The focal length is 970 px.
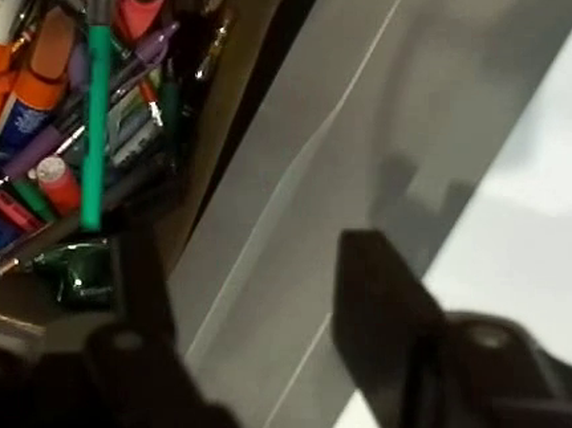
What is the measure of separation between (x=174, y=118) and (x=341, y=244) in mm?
390

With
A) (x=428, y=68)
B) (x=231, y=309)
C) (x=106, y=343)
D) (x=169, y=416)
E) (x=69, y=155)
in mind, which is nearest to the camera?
(x=169, y=416)

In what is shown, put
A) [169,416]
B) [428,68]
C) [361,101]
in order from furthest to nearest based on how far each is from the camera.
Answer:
[361,101]
[428,68]
[169,416]

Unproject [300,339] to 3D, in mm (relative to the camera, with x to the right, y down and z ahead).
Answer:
(3, 37, 291)

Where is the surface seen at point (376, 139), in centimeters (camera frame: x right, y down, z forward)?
(2.7, -2.3, 31.7)

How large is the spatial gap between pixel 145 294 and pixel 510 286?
0.126 metres

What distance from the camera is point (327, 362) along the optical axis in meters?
0.263

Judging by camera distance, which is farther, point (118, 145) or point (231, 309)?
point (118, 145)

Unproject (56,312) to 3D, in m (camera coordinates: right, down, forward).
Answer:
(-0.131, 0.057, 0.546)

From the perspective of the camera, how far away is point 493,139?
243 mm

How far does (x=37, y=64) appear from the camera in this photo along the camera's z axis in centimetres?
52.1

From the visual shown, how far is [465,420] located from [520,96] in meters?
0.141

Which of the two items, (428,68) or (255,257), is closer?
(428,68)

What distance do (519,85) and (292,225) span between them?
5.09 inches

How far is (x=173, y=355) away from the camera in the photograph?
124mm

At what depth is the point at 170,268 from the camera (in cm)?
53.7

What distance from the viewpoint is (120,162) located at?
550 millimetres

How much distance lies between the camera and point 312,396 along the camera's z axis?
263 mm

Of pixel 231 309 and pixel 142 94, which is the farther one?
pixel 142 94

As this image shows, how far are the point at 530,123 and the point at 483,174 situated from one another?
0.049 feet

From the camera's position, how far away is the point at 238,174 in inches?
18.31

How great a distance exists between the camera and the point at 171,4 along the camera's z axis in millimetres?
543

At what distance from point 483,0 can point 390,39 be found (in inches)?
2.47
